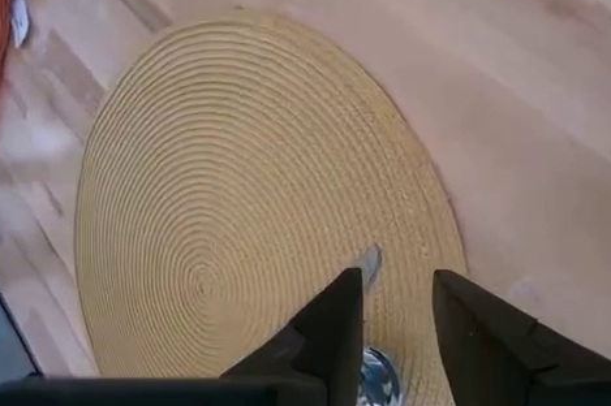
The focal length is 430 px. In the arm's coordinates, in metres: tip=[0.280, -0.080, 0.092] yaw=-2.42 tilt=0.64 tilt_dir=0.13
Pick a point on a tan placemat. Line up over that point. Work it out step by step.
Tan placemat: at (258, 171)
Spot straight below the gripper: (501, 255)
Gap right in the image ≈ -0.147 m
Gap up in the image ≈ 0.044 m
Image right, in the arm's axes = (cos(yaw), sin(yaw)) = (cos(-2.42), sin(-2.42)) = (-0.751, -0.661)
Image up, in the arm's axes = (-sin(yaw), cos(yaw)) = (0.661, -0.751)
Move = gap right × image right + gap up × image up = -0.147 × (-0.751, -0.661) + 0.044 × (0.661, -0.751) = (0.139, 0.064) m
Goal = tip + move = (0.280, -0.080) + (0.139, 0.064) = (0.419, -0.016) m
Distance to move = √(0.139² + 0.064²) = 0.153 m
Lined up before moving (within 0.02 m)? 0.153 ≥ 0.02, so no
